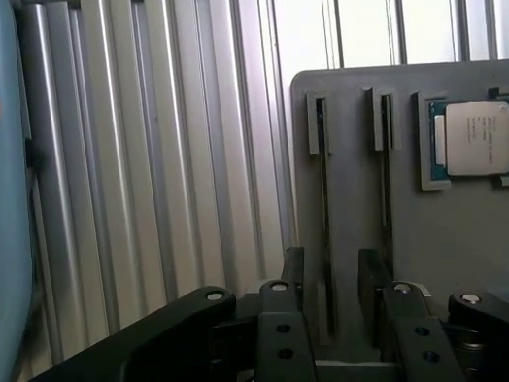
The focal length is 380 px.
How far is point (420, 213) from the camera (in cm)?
23.6
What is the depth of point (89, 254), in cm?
25.0
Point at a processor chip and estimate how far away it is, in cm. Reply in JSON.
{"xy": [478, 126], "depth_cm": 21.9}
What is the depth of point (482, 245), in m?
0.236
